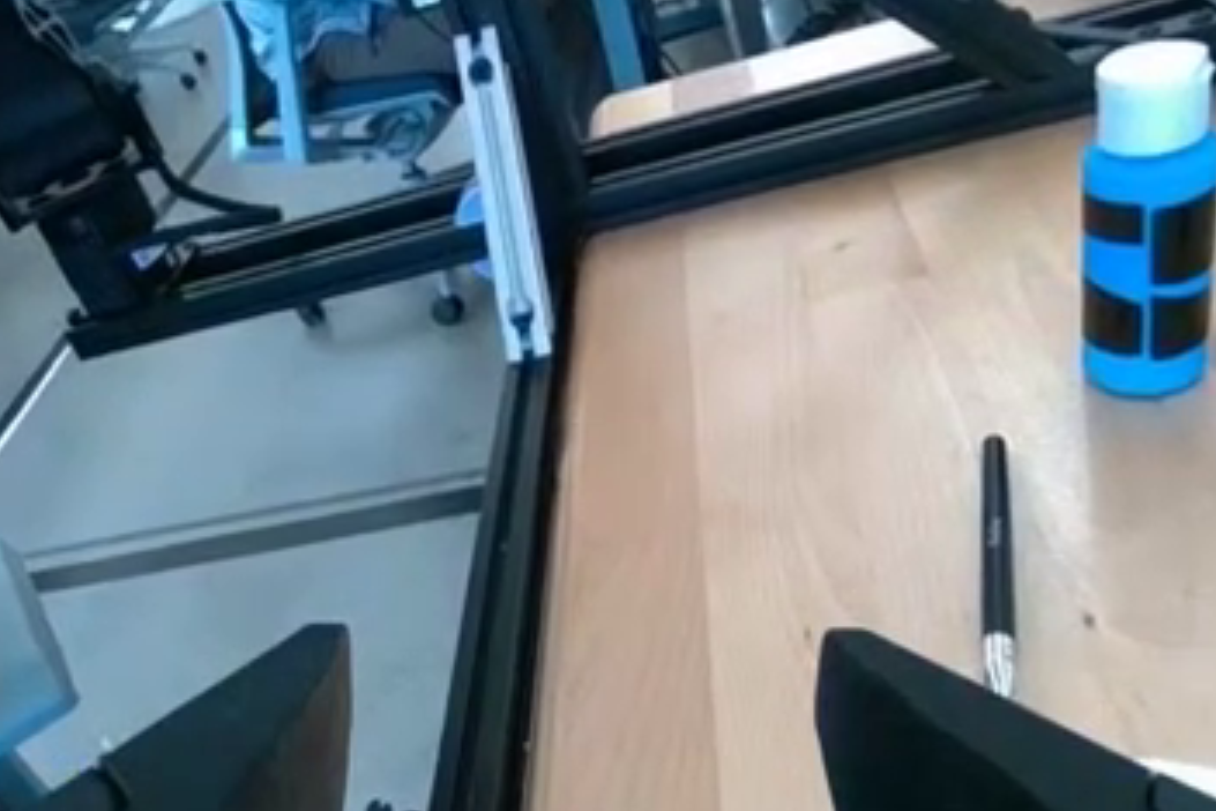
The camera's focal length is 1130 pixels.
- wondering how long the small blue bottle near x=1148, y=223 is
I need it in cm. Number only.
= 10.1
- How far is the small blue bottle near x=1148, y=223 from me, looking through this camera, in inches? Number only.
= 12.1
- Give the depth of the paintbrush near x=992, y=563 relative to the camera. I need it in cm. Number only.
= 30.2
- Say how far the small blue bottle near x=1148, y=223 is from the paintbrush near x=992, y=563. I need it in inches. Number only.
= 4.1
